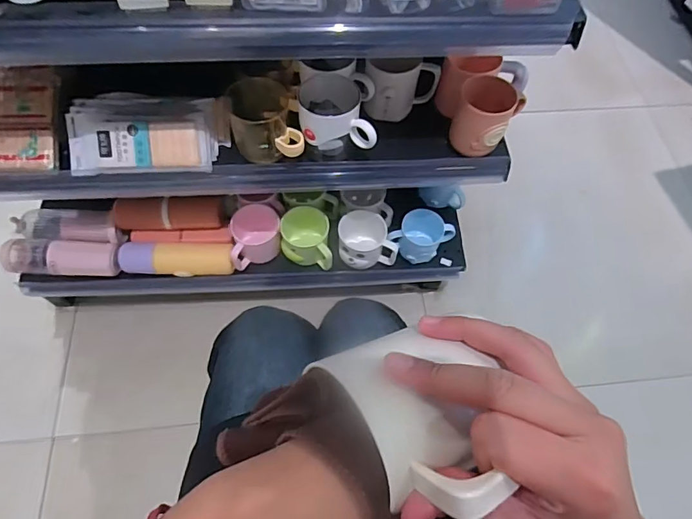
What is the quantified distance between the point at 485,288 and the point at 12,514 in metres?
1.11

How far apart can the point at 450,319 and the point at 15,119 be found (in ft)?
2.39

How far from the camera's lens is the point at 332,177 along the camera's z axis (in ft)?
2.91

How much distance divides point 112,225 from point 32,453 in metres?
0.48

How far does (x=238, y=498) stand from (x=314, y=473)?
0.03m

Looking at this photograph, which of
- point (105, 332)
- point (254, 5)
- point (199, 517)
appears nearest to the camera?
point (199, 517)

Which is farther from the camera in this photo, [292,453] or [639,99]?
[639,99]

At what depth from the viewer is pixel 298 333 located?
0.52 metres

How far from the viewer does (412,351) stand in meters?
0.23

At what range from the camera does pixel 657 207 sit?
1.31m

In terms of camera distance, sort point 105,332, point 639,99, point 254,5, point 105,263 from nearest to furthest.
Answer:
point 254,5 → point 105,263 → point 105,332 → point 639,99

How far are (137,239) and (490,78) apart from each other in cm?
70.7

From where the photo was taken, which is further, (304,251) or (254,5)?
(304,251)

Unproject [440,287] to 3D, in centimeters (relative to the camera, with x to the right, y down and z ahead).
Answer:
(22.4, 6.6, 109.5)

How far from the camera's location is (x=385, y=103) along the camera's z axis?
71.6 centimetres

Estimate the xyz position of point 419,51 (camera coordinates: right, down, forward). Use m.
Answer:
(0.117, -0.333, 0.739)

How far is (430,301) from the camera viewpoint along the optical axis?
1115mm

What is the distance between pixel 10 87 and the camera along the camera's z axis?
0.68m

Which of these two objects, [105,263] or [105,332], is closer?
[105,263]

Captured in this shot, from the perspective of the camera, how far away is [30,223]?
37.00 inches

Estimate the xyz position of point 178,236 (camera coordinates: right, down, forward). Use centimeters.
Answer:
(-32.9, -4.5, 91.0)

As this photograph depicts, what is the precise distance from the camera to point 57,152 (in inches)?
26.91

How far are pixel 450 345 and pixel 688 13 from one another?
1867 mm
